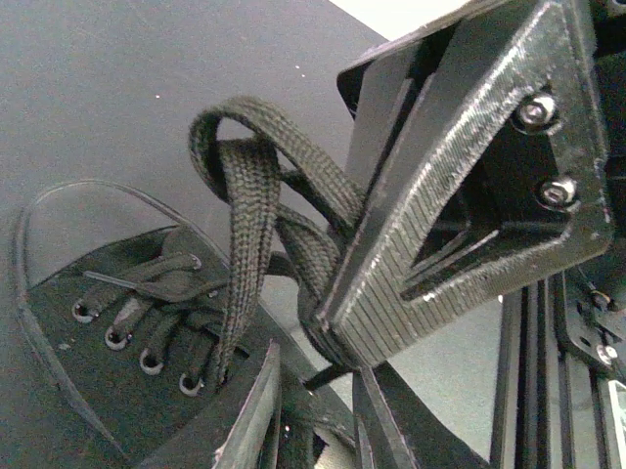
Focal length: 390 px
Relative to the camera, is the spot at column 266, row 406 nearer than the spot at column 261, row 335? Yes
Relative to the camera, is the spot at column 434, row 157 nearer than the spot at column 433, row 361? Yes
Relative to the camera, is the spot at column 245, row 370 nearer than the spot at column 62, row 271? Yes
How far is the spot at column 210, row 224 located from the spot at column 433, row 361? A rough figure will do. 0.16 meters
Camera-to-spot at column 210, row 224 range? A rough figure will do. 0.24 meters
